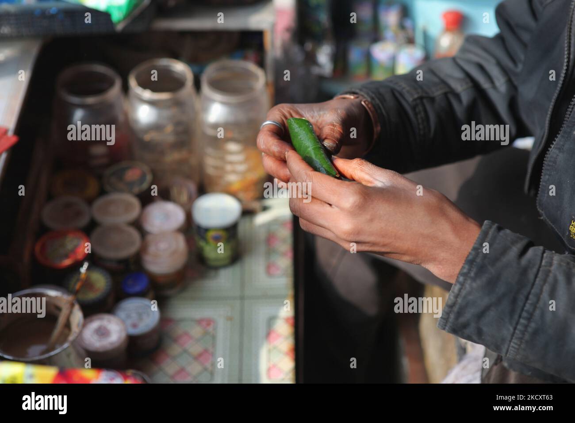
The wooden stick in bowl further away than the glass jar near (233,128)? Yes or no? no
I want to know how far the glass jar near (233,128) is from the white lid container near (216,210). [centimetres] From the glass jar near (233,128) to the white lid container near (216,210) it is 11.6 cm.
The white lid container near (216,210) — depth (centimetres)? As far as I can tell, the white lid container near (216,210) is 120.0 cm from the camera.
Which is the more faraway one, the surface at (416,252) or the surface at (506,183)? Between the surface at (506,183) and the surface at (416,252), the one that lies farther from the camera is the surface at (506,183).
Taking the surface at (78,254) as the closer one, how much farther is the surface at (394,339) (centimetres)? From the viewpoint, the surface at (394,339) is farther than the surface at (78,254) by approximately 22.0 cm.
Quick one: depth of the small container with label near (216,228) (centimetres)? The depth of the small container with label near (216,228) is 116.9 cm.
